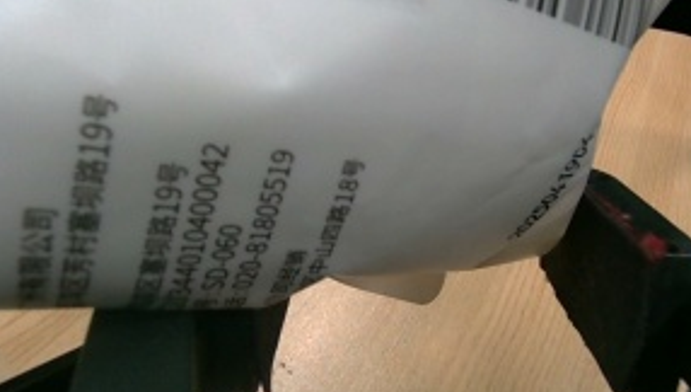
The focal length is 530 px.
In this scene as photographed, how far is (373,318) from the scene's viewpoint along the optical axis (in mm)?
177

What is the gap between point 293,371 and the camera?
0.164 metres

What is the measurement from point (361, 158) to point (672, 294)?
0.044 metres

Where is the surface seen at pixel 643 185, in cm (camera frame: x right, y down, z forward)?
(12.9, -0.5, 21.9)

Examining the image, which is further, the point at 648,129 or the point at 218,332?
the point at 648,129

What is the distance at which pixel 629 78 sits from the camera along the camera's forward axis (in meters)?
0.284

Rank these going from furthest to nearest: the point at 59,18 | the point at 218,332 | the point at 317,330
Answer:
the point at 317,330, the point at 218,332, the point at 59,18

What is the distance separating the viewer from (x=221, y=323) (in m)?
0.066

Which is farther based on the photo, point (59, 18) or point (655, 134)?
point (655, 134)

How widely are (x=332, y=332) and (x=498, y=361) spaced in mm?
53

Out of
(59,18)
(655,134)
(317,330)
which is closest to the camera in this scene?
(59,18)

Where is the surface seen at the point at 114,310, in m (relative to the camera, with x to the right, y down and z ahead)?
(-0.027, 0.013, 0.064)

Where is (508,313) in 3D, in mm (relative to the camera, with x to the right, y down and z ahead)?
(55, 39, 176)

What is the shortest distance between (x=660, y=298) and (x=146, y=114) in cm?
6.4

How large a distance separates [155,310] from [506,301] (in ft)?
0.464

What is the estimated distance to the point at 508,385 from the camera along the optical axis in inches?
6.19

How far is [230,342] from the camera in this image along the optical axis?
0.219ft

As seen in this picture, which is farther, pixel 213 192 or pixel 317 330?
pixel 317 330

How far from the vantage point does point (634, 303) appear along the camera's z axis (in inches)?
2.64

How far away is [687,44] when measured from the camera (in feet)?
1.020

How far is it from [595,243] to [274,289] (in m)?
0.046

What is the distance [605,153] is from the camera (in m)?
0.235

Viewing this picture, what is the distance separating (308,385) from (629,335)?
0.364ft
